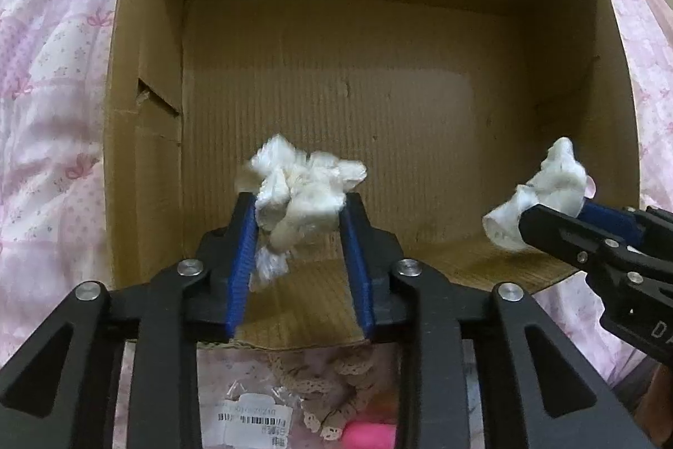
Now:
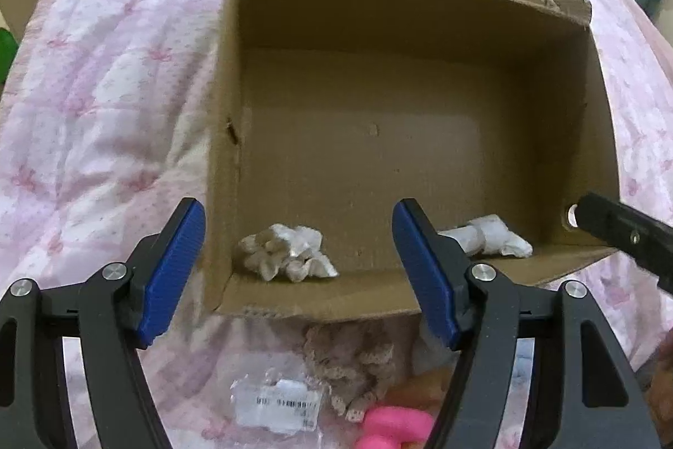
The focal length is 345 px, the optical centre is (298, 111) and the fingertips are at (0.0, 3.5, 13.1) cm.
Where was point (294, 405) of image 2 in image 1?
[261, 421]
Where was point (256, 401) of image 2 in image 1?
[217, 418]
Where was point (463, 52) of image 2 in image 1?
out of view
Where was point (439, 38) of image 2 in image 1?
out of view
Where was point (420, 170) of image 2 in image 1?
[402, 135]
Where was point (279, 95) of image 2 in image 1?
[226, 52]
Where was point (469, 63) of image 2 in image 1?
[457, 8]
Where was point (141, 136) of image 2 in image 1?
[77, 113]
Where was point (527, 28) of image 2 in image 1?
out of view
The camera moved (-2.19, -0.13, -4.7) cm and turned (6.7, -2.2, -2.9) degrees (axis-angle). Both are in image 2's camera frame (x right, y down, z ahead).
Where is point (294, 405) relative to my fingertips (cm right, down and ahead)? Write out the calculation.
Same point in image 1: (261, 421)
Lens distortion: too large to triangulate
Depth by eye ≈ 15.8 cm
Right of the camera ≈ -0.2 cm
Down from the camera ≈ 18.4 cm
Offset = (right, down, depth) - fingertips = (-0.2, 18.4, 15.8) - (0.0, 3.5, 13.1) = (-0.2, 14.9, 2.7) cm
Would closing now pinch that exact spot? no
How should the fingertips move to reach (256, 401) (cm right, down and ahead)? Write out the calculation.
Same point in image 1: (217, 418)
Lens distortion: too large to triangulate
Depth by eye ≈ 16.1 cm
Right of the camera ≈ -2.7 cm
Down from the camera ≈ 18.6 cm
Offset = (right, down, depth) - fingertips = (-2.7, 18.6, 16.1) - (0.0, 3.5, 13.1) = (-2.7, 15.1, 3.0) cm
Would closing now pinch that exact spot? no
